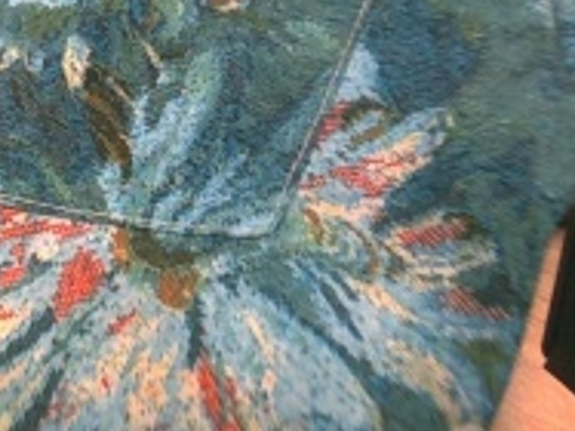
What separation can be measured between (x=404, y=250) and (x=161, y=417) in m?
0.052

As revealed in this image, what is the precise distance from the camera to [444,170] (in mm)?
133

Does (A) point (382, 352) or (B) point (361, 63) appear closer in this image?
(A) point (382, 352)

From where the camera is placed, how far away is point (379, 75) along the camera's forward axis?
0.139 metres

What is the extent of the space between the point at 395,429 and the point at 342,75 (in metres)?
0.067

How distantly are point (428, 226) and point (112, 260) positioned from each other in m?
0.058

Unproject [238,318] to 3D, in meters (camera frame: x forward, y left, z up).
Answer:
(0.116, 0.009, -0.018)

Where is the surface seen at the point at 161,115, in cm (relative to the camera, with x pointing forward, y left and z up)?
(12.7, 2.4, 1.9)

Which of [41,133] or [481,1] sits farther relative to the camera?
[481,1]

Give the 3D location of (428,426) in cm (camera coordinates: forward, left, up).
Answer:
(11.5, -2.2, -3.4)

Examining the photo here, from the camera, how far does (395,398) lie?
4.55 inches

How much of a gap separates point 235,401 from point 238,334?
11 millimetres

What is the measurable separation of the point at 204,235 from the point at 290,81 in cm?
3.7

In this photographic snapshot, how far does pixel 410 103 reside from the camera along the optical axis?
0.137 m

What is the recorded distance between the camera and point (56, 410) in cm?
10.5

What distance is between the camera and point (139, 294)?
11.4 centimetres

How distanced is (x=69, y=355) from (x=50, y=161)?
0.037 metres

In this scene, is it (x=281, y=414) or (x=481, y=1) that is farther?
(x=481, y=1)

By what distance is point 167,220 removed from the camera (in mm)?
120

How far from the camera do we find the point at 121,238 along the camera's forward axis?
0.386 feet

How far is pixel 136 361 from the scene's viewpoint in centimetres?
11.0
